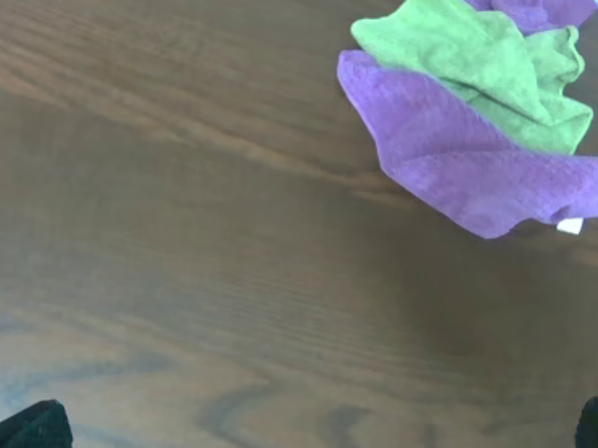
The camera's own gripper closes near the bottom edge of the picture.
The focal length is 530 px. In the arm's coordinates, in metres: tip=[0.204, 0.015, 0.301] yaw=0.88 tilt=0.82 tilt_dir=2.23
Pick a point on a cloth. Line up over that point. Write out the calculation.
Cloth: pixel (494, 184)
Going straight down, the gripper lands at: (218, 442)
Gap right in the image ≈ 0.211 m
Gap up in the image ≈ 0.207 m
Image right, in the arm's axes = (cos(yaw), sin(yaw)) = (cos(0.88), sin(0.88)) = (0.637, 0.771)
Image up, in the arm's axes = (-sin(yaw), cos(yaw)) = (-0.771, 0.637)
Move = gap right * image right + gap up * image up = 0.211 * (0.637, 0.771) + 0.207 * (-0.771, 0.637) = (-0.025, 0.295) m
New position = tip + move = (0.204, 0.015) + (-0.025, 0.295) = (0.179, 0.310) m
Distance to move = sqrt((-0.025)^2 + 0.295^2) = 0.296 m
Lined up to begin with (within 0.02 m)? 0.296 >= 0.02, so no
